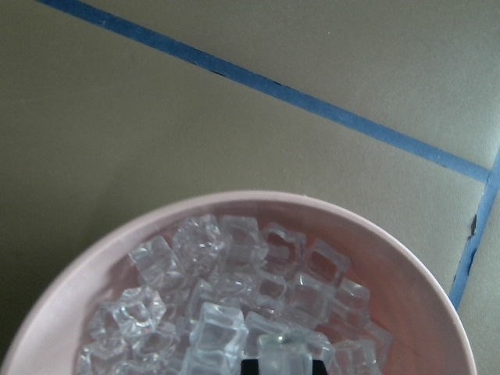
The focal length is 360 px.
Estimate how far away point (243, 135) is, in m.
0.239
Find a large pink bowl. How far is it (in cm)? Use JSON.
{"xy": [410, 305], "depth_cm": 17.8}
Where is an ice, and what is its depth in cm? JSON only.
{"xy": [283, 355], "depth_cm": 14.2}
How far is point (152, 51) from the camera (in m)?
0.231
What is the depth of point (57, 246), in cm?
22.6
